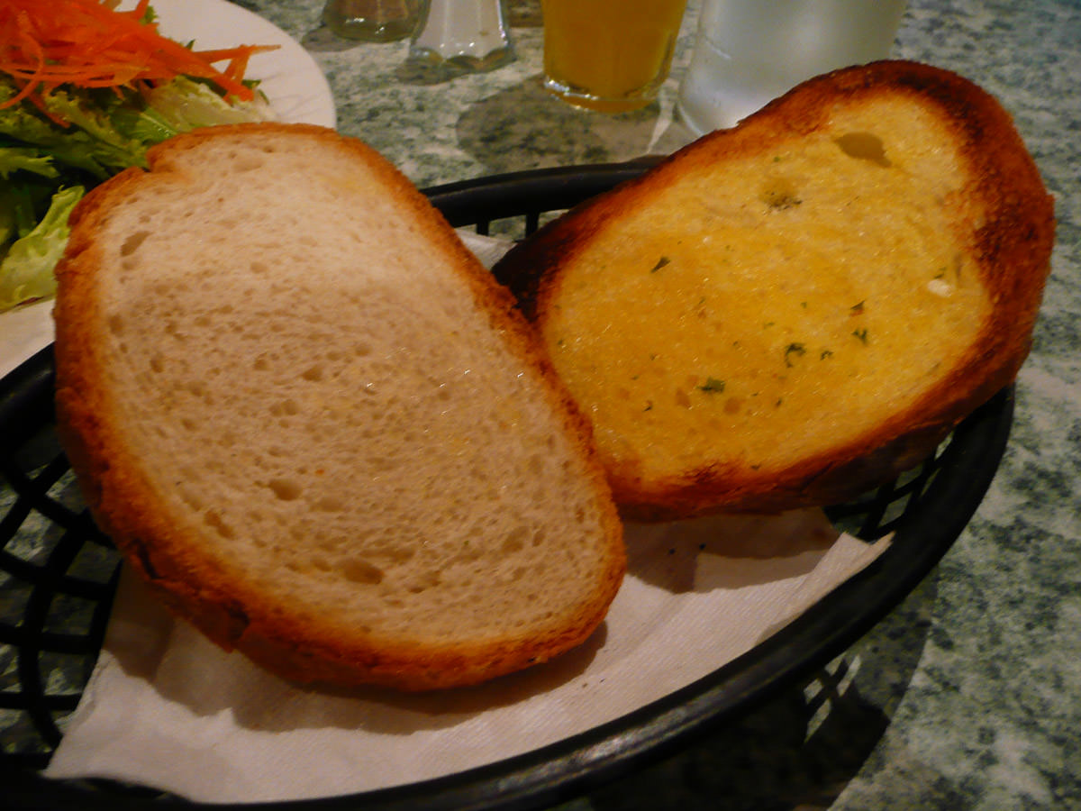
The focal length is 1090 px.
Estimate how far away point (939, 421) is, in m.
0.259
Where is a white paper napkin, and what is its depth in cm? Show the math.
Location: (441, 734)
Opposite edges: (45, 773), (882, 546)
Span in the image = √((882 − 45)² + (773 − 546)²) = 867 px
Real span ≈ 19.0 cm
Distance from the camera = focal length × real span ÷ span in the image = 1090 × 19.0 ÷ 867 = 23.9 cm
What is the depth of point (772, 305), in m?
0.283
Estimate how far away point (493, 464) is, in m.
0.259
